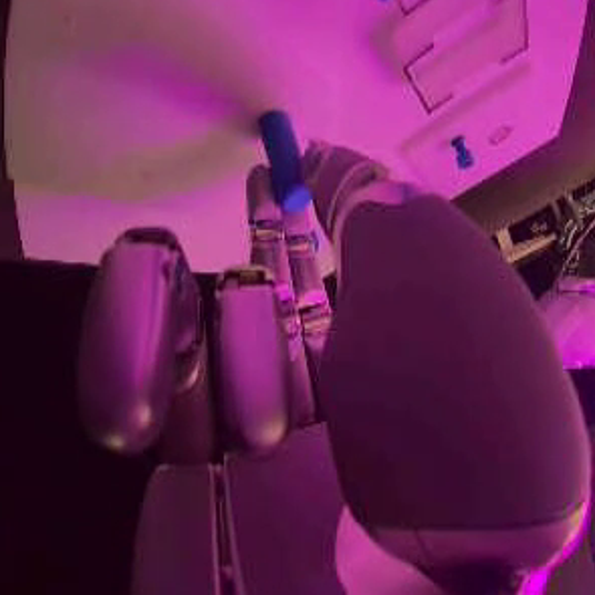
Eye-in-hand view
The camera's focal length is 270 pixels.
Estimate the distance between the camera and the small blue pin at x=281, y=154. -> It's roughly 119 mm from the lens.
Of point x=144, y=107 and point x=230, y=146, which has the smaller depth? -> Looks like point x=144, y=107.
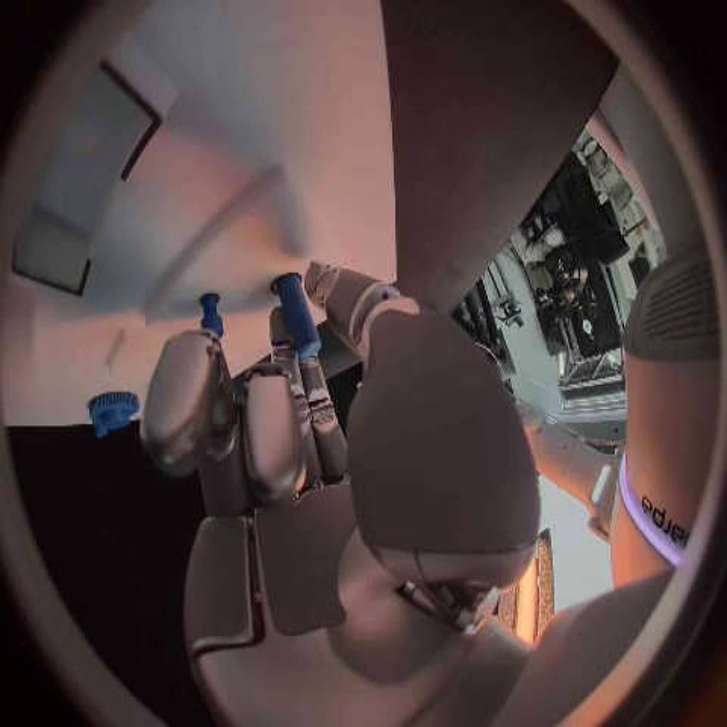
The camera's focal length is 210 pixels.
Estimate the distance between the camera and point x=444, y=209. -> It's roughly 142 mm from the lens.
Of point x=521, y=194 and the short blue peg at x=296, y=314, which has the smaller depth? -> Looks like the short blue peg at x=296, y=314.
